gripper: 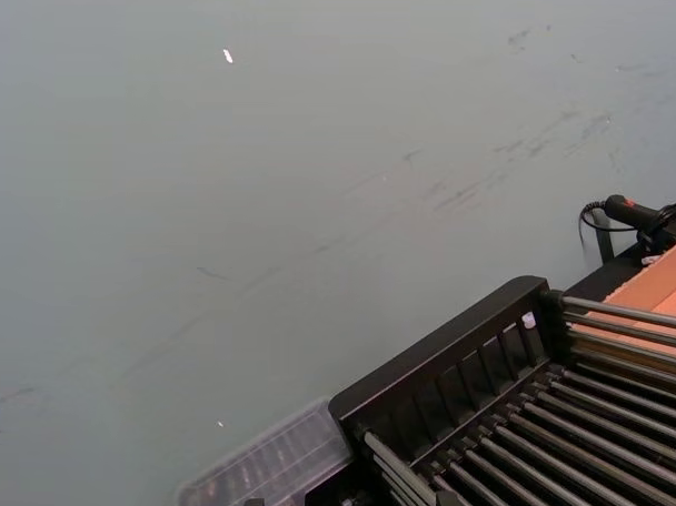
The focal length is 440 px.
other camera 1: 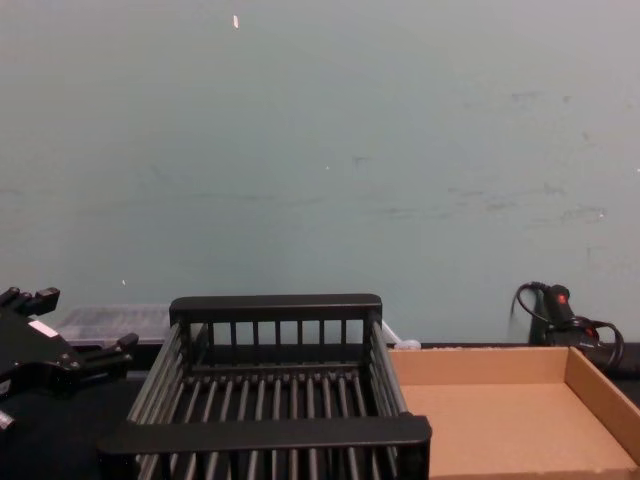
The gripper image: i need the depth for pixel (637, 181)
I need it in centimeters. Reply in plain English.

Somewhere near 60.7cm.

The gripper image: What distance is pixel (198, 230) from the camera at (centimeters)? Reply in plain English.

Estimated at 40.4cm.

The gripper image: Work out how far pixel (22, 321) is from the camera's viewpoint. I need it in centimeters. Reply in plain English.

It's 38.5cm away.

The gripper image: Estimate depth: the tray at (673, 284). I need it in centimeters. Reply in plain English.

Depth: 42.9cm.

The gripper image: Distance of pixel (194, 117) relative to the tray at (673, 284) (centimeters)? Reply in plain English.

They're about 47.9cm apart.

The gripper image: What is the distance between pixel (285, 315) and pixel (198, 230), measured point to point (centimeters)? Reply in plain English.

Roughly 12.5cm in a straight line.

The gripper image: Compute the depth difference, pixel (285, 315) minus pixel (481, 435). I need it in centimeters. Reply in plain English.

The gap is 6.5cm.

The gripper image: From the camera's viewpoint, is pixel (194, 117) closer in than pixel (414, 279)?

yes

